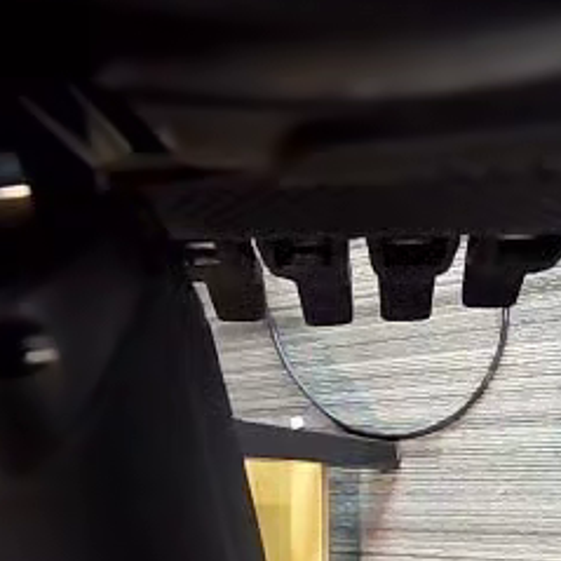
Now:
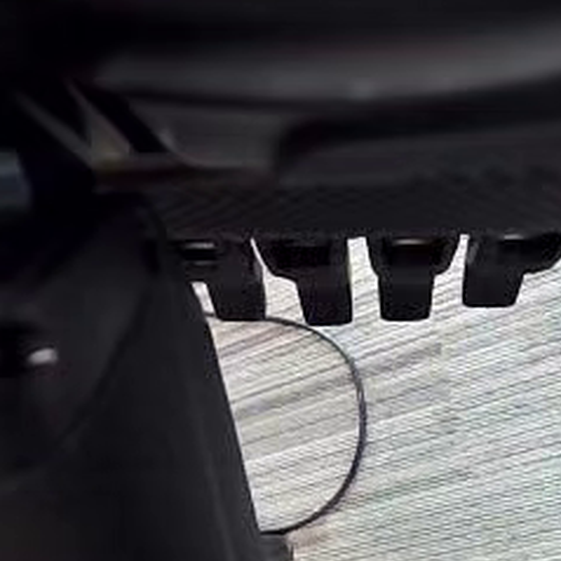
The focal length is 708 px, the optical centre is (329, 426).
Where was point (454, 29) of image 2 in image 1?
on the gripper
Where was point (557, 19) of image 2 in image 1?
on the gripper
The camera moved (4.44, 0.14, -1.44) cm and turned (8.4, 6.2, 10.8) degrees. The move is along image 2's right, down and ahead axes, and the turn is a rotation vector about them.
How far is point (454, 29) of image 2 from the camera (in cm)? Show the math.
Same point in image 1: it moves with the camera, so can't triangulate
Estimated depth ≈ 4.4 cm
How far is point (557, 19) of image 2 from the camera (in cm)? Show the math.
Same point in image 1: it moves with the camera, so can't triangulate
Estimated depth ≈ 4.3 cm
